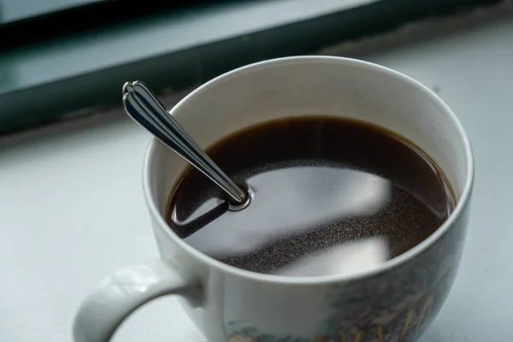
Question: Say whether the mug rim seen at (x=315, y=279) sits closer to the lens than the metal spoon seen at (x=174, y=135) does.
Answer: yes

Question: Given point (x=362, y=255) and point (x=486, y=257), return the one closer to the camera.
Answer: point (x=362, y=255)

Question: Report the depth value at point (x=484, y=153). [mm]
Answer: around 406 mm

